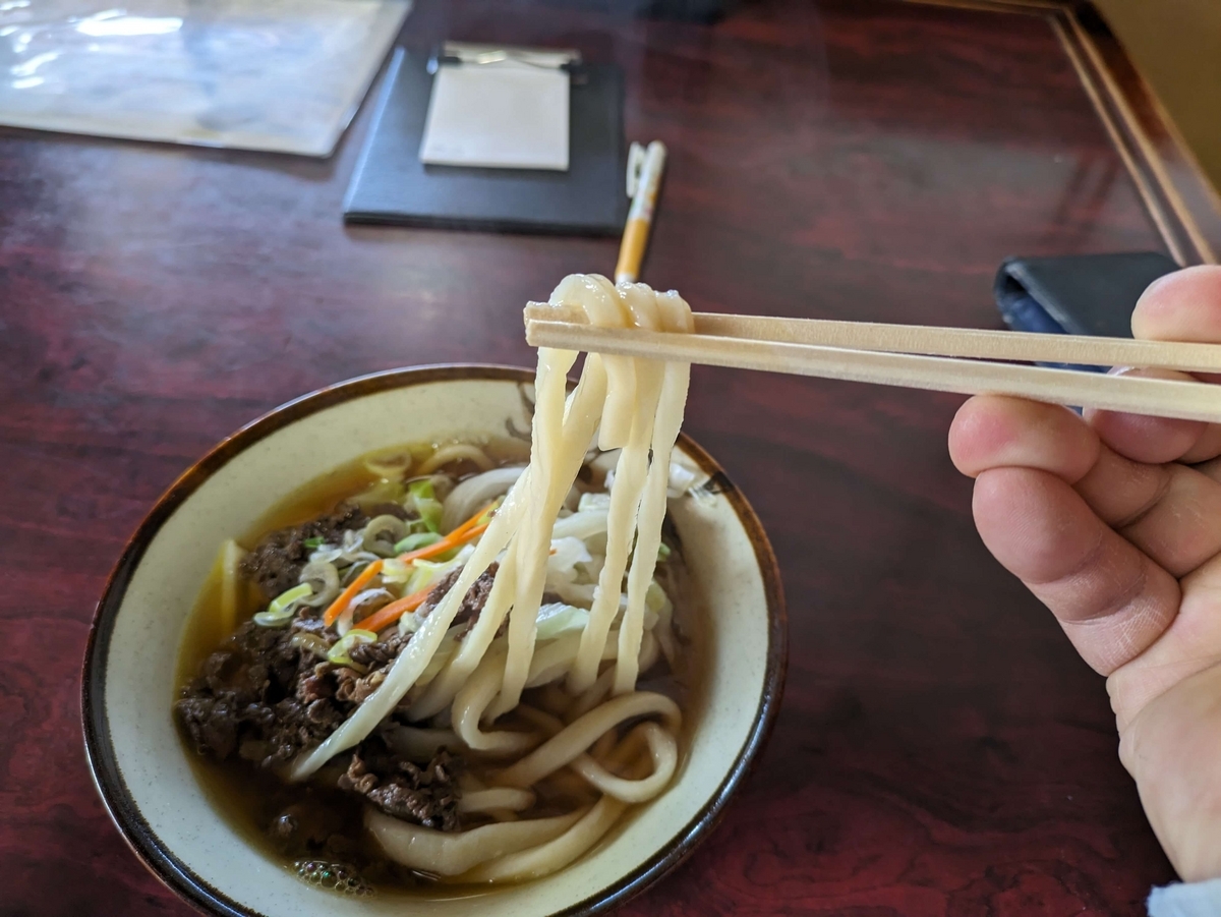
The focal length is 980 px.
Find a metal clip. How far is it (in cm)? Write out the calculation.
Pixel: (503, 56)
Edge pixels: (432, 55), (580, 57)
Size in pixels = √((580 − 432)² + (57 − 55)²) = 148 px
Actual size ≈ 8.7 cm
Distance from the camera = focal length × actual size / size in pixels = 980 × 8.7 / 148 = 57.6 cm
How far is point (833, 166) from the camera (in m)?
0.55
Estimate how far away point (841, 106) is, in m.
0.60
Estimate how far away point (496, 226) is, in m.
0.48
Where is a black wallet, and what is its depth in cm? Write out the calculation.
Pixel: (1077, 293)
Edge pixels: (996, 303), (1177, 269)
Size in pixels = √((1177 − 996)² + (303 − 269)²) = 184 px
Actual size ≈ 8.1 cm
Distance from the camera = focal length × actual size / size in pixels = 980 × 8.1 / 184 = 43.1 cm
